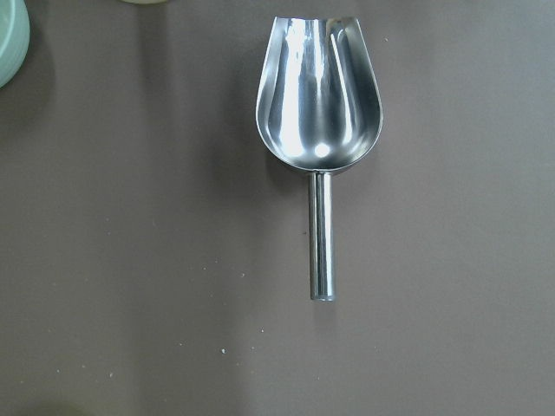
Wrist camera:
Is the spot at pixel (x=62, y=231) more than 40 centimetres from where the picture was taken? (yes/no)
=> no
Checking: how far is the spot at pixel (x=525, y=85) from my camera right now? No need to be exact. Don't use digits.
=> thirty-five centimetres
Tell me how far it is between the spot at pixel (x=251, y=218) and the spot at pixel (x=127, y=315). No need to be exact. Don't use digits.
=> thirteen centimetres
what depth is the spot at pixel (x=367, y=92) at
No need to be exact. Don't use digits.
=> thirty-two centimetres
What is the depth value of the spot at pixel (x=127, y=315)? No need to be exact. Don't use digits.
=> thirty-four centimetres
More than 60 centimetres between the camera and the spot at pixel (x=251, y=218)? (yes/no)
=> no
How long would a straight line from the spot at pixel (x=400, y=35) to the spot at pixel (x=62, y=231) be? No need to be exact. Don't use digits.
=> thirty-four centimetres
